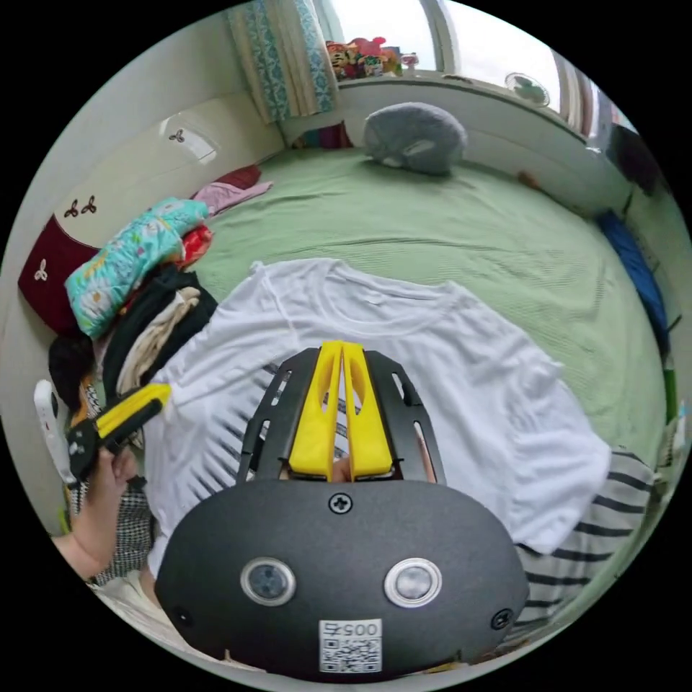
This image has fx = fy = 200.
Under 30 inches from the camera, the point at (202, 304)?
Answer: yes
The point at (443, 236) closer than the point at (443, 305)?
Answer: no
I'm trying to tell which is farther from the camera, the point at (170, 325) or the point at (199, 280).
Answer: the point at (199, 280)
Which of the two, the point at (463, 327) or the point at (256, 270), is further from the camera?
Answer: the point at (256, 270)
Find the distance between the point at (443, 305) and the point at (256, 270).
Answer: 14 inches
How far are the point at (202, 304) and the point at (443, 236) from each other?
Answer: 23 inches
